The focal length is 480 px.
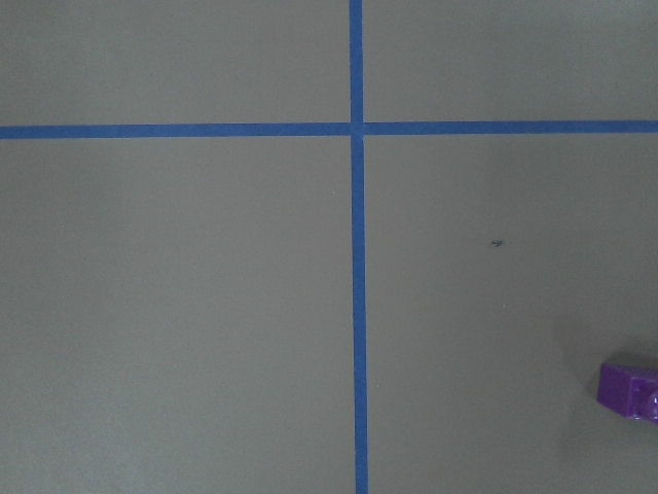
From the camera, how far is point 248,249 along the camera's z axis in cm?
37.2

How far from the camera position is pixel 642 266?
1.235ft

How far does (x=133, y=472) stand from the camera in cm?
37.5

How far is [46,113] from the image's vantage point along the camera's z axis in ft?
1.20

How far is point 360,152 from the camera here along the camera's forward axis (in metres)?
0.37

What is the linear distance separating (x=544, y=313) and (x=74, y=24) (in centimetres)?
42.8

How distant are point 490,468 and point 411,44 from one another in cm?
33.8

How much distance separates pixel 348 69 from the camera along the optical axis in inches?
14.53

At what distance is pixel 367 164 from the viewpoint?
37.1 centimetres

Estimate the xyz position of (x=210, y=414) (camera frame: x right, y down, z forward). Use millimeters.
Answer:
(-93, 129, 374)

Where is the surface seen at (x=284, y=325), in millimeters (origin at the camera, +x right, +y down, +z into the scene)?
(-35, 59, 374)

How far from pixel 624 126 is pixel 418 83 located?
0.17m

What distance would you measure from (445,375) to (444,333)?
3.3cm

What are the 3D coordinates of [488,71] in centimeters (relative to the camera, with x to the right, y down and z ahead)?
(12.4, -13.8, 37.1)

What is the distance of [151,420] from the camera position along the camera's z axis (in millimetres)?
374

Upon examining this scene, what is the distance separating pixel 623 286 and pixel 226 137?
0.33 metres

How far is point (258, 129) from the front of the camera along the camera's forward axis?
0.37 metres

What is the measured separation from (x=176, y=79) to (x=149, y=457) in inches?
11.59
